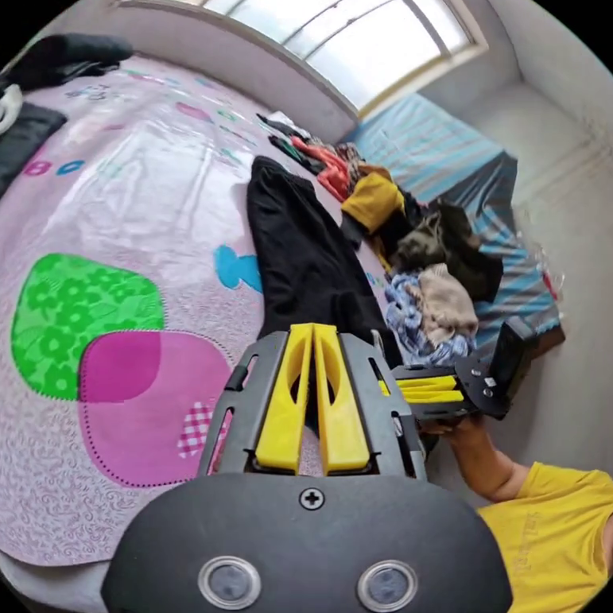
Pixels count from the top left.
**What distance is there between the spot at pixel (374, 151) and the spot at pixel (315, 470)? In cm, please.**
Around 178.2 cm.

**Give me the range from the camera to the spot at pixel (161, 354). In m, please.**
The spot at pixel (161, 354) sits about 0.147 m away.

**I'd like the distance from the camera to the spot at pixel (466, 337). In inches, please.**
It's 23.6 in away.

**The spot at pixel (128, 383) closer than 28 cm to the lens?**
Yes

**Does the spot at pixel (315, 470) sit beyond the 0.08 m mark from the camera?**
Yes

